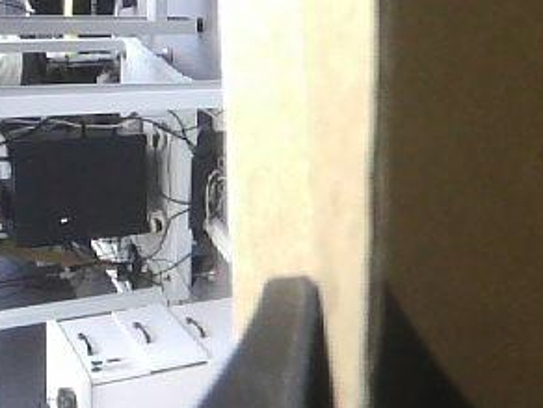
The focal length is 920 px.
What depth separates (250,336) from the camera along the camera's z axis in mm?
101

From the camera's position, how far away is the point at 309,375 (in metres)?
0.095

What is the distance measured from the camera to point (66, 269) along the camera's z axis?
10.364 ft

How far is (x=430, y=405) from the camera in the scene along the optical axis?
0.086 metres

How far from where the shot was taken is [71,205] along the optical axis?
277.0 centimetres
